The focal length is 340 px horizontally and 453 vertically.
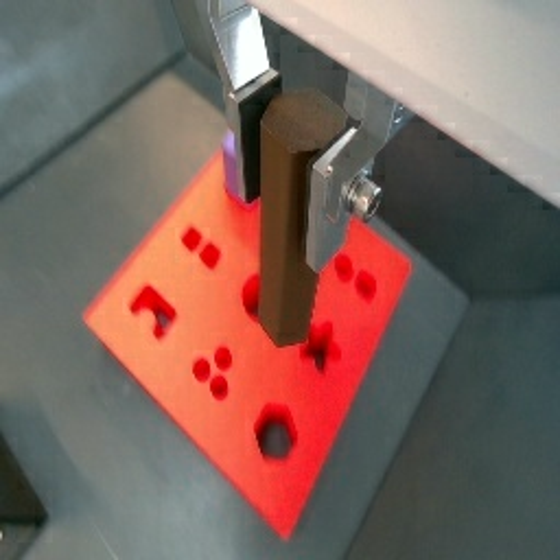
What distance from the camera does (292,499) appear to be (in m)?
0.266

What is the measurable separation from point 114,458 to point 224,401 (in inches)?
4.70

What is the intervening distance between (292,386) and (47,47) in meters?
0.445

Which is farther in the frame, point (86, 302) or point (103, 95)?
point (103, 95)

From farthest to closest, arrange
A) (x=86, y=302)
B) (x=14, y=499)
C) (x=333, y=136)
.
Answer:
(x=86, y=302), (x=14, y=499), (x=333, y=136)

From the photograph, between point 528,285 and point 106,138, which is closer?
point 528,285

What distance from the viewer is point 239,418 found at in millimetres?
287

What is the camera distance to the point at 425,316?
38.6cm

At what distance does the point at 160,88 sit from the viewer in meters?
0.501

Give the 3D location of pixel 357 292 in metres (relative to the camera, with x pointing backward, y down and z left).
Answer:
(-0.356, 0.009, -0.087)

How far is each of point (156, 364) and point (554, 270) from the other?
379 millimetres

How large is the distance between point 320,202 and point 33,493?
33.7cm

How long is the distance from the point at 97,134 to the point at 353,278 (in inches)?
14.71

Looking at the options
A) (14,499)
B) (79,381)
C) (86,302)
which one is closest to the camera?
(14,499)

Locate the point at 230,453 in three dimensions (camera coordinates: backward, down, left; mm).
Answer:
(-276, 106, 35)

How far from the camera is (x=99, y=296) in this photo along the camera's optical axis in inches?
14.82

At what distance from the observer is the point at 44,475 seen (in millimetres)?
309

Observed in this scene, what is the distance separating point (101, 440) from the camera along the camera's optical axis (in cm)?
32.2

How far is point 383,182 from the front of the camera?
1.346 feet

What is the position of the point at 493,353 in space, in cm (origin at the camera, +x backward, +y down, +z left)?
(-33.1, 5.4, -21.5)

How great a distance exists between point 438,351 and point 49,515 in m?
0.397

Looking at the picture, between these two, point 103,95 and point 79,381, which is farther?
point 103,95

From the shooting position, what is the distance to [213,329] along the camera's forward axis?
315 millimetres
